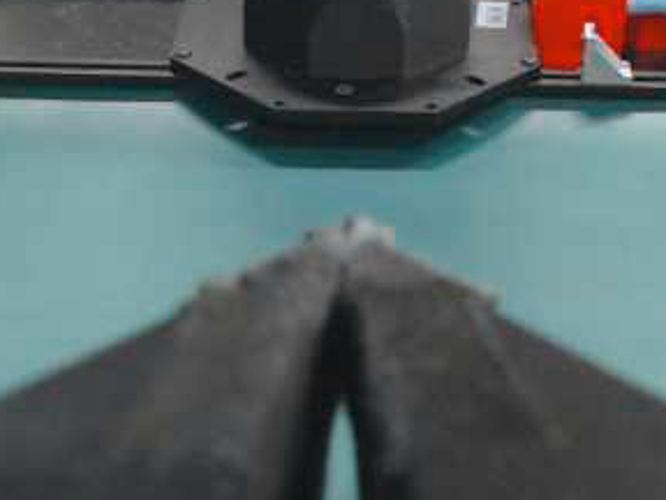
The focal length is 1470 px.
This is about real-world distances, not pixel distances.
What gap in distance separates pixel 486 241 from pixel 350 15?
0.145 meters

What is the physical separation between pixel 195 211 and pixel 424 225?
106mm

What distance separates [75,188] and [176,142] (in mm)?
64

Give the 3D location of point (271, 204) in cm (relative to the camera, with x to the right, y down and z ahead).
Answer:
(-2.9, -2.1, 68.9)

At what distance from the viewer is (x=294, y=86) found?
0.756 m

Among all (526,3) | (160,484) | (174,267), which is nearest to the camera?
(160,484)

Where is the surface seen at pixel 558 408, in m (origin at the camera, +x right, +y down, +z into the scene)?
(0.011, 0.008, 0.075)

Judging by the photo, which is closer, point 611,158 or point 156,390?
point 156,390

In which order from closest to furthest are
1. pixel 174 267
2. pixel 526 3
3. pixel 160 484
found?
pixel 160 484 → pixel 174 267 → pixel 526 3

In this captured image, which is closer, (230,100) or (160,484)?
(160,484)

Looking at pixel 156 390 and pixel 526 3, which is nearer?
pixel 156 390

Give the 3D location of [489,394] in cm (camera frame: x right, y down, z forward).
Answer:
(0.8, 0.8, 7.7)

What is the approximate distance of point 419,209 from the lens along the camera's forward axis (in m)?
0.688

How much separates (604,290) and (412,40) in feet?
0.603

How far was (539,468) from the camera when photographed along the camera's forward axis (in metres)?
0.068

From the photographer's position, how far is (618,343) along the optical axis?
0.597m

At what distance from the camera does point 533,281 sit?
637mm

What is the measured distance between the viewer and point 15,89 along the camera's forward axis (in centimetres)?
79.1

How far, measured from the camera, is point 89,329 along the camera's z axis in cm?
60.6

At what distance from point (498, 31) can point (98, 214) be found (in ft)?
0.869

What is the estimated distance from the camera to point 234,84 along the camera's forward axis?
75.7 cm

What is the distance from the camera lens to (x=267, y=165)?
2.370 feet

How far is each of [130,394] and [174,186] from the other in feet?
2.074
